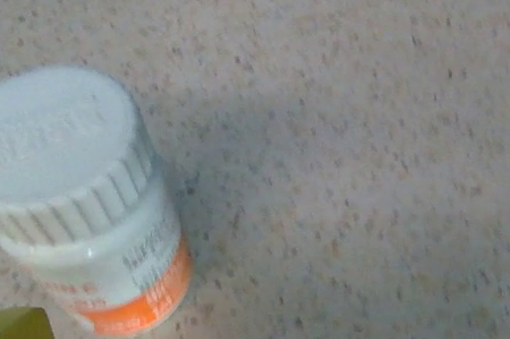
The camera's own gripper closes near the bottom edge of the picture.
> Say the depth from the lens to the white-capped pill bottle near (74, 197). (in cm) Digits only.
10.5
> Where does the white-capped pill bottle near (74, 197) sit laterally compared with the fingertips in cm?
left 4.7
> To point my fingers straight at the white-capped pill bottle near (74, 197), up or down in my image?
up
